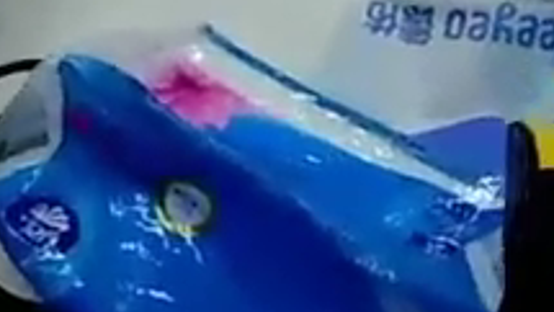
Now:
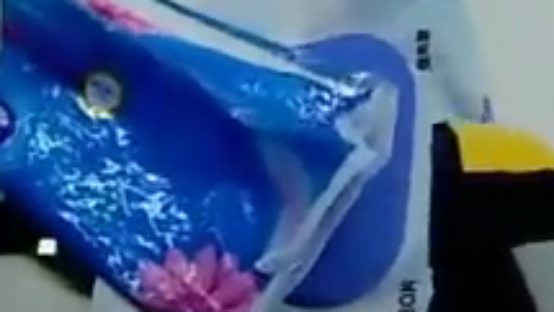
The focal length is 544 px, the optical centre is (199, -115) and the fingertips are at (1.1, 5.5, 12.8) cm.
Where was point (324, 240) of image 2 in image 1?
out of view
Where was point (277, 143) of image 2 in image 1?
[402, 298]
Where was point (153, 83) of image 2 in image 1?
[250, 203]
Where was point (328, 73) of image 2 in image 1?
[458, 175]
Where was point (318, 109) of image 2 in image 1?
[446, 230]
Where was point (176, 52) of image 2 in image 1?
[279, 163]
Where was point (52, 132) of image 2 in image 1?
[123, 246]
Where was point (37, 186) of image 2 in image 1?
[102, 307]
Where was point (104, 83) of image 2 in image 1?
[189, 194]
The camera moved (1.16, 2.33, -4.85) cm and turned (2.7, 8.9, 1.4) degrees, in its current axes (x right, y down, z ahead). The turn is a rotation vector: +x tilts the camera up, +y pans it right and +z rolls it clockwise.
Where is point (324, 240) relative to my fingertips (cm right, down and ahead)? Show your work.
Match in image 1: out of view, so can't triangulate
Depth ≈ 11.4 cm
Right of the camera ≈ 3.2 cm
Down from the camera ≈ 9.0 cm
From the fingertips = (right, down, depth) - fingertips = (3.2, 9.0, 11.4) - (1.1, 5.5, 12.8) = (2.1, 3.5, -1.4) cm
Is that point where the fingertips would close? no
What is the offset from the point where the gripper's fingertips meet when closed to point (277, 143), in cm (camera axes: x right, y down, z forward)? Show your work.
Match in image 1: (402, 298)
Lens distortion: too large to triangulate
Depth ≈ 14.2 cm
Right of the camera ≈ 2.2 cm
Down from the camera ≈ 7.4 cm
From the fingertips = (right, down, depth) - fingertips = (2.2, 7.4, 14.2) - (1.1, 5.5, 12.8) = (1.1, 1.9, 1.4) cm
Is that point where the fingertips would close? no
